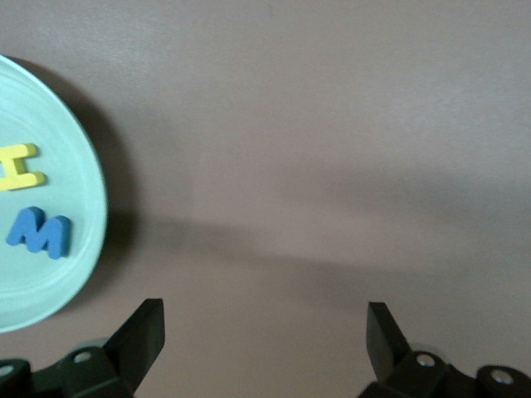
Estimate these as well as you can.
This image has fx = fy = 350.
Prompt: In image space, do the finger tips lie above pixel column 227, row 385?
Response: yes

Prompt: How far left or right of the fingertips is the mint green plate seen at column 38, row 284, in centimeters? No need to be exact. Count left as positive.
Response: +18

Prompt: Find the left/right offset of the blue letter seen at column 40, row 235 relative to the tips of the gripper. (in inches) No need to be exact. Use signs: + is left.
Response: +7

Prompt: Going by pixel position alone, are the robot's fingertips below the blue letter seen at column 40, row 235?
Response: yes

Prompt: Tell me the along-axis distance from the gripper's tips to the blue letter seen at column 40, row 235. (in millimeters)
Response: 82

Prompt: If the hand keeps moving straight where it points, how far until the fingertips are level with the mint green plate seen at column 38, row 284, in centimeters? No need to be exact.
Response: 9

